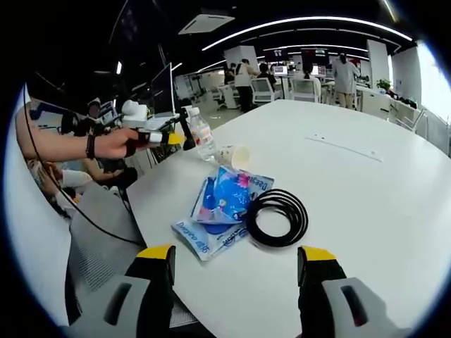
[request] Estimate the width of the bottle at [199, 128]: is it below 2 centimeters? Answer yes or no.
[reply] no
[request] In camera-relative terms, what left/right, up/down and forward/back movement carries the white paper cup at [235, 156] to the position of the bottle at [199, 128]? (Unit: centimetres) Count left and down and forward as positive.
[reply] [10.5, -9.1, 3.6]
